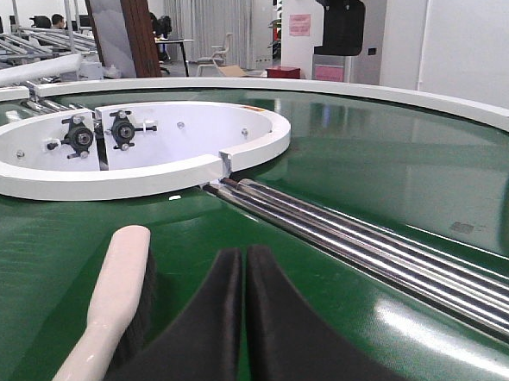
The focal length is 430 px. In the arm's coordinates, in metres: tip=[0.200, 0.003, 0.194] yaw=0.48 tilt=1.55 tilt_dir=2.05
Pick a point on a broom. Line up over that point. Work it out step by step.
Broom: pixel (117, 296)
Where the gripper would land: below the picture
Offset right in the picture ≈ -0.090 m
Offset up in the picture ≈ 0.160 m
Picture right, in the arm's axes = (cos(yaw), sin(yaw)) = (cos(0.48), sin(0.48)) = (0.887, 0.462)
Picture up, in the arm's axes = (-sin(yaw), cos(yaw)) = (-0.462, 0.887)
Move = offset right · picture right + offset up · picture up = -0.090 · (0.887, 0.462) + 0.160 · (-0.462, 0.887) = (-0.154, 0.100) m
Target = tip + move = (0.200, 0.003) + (-0.154, 0.100) = (0.046, 0.103) m
Length of the move = √((-0.154)² + 0.100²) = 0.184 m
Lined up already (within 0.02 m)? 0.184 ≥ 0.02, so no
